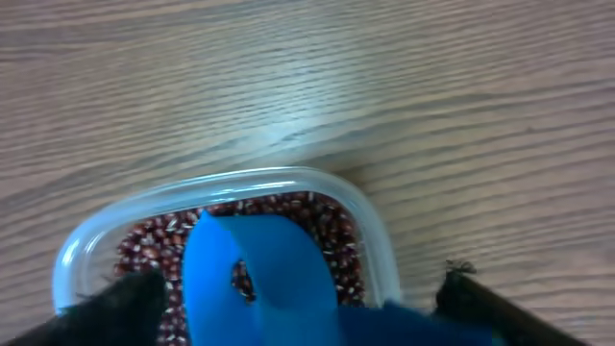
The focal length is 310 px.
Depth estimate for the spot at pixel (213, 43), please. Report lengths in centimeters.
20.6
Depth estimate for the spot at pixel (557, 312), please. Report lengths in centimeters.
21.0
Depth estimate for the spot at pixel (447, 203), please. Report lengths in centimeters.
20.8
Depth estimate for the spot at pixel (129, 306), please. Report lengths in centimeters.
7.5
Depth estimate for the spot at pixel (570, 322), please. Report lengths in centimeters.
21.0
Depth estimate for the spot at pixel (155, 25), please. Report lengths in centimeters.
20.7
